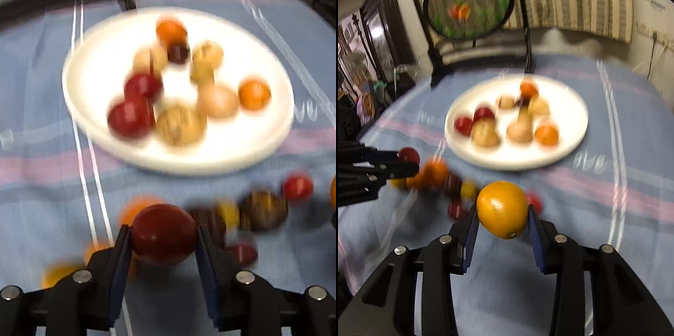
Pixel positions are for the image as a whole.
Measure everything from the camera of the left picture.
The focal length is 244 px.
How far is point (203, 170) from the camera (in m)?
0.189
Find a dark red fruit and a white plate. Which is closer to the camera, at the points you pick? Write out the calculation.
Dark red fruit: pixel (164, 235), depth: about 10.5 cm
White plate: pixel (276, 76), depth: about 25.9 cm
Depths: 10.5 < 25.9
Closer: dark red fruit
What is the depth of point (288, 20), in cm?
35.4
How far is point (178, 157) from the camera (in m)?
0.216
